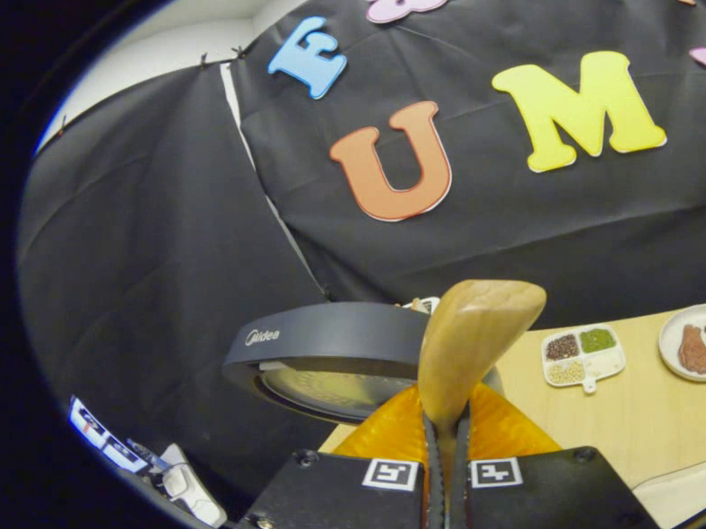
depth of the point at (387, 92) relative to the lid at (326, 356), how much more
(Unit: cm) Format: JSON
Answer: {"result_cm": 43.9}
Estimate the distance between the camera and the divided dish at (581, 356). (Unit: cm) Format: JSON
Answer: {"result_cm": 38.9}
Is the spoon at (476, 334) or the point at (527, 219) the nearer one? Format: JSON
Answer: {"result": "spoon at (476, 334)"}
In terms of distance to the camera, which is greater: the point at (327, 242) or the point at (423, 440)? Format: JSON
Answer: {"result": "point at (327, 242)"}
The point at (495, 312) is how far from the camera (cm)? Format: JSON
Answer: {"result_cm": 7.3}
depth from camera for the point at (589, 184)
(Unit: cm) Format: JSON
Answer: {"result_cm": 44.5}
Find the distance between the point at (453, 104) and the camera. (Unit: cm) Format: JSON
Answer: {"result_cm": 53.3}
